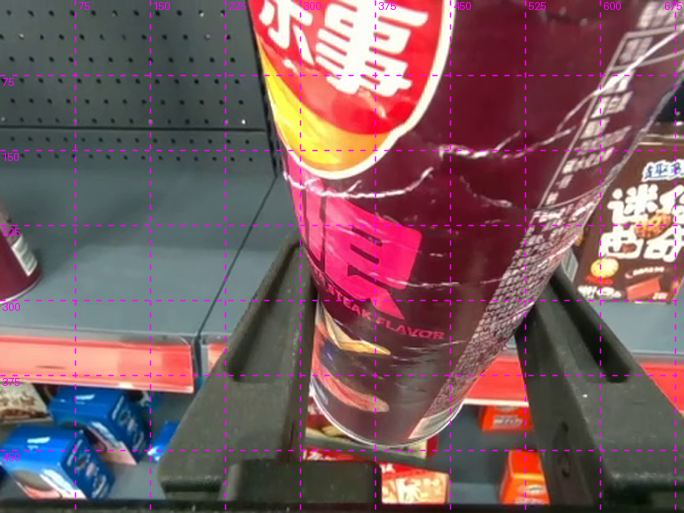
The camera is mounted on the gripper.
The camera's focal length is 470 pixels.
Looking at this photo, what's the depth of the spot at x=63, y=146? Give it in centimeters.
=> The distance between the lens and the spot at x=63, y=146 is 64 centimetres.
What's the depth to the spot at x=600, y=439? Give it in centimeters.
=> The scene depth at the spot at x=600, y=439 is 7 centimetres.
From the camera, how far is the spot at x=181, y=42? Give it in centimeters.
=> The distance from the camera to the spot at x=181, y=42 comes out to 53 centimetres.
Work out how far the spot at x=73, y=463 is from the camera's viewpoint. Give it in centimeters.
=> The range from the camera to the spot at x=73, y=463 is 58 centimetres.
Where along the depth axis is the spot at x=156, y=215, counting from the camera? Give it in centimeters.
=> Measured from the camera, the spot at x=156, y=215 is 54 centimetres away.
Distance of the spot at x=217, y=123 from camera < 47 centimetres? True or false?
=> false
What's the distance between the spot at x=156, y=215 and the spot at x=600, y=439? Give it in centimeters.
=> The segment joining the spot at x=156, y=215 and the spot at x=600, y=439 has a length of 54 centimetres.
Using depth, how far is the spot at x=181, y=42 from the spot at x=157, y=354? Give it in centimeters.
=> The distance from the spot at x=181, y=42 to the spot at x=157, y=354 is 35 centimetres.
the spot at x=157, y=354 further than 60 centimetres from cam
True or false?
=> false
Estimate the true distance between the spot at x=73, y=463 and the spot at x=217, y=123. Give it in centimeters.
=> Between the spot at x=73, y=463 and the spot at x=217, y=123, the distance is 45 centimetres.
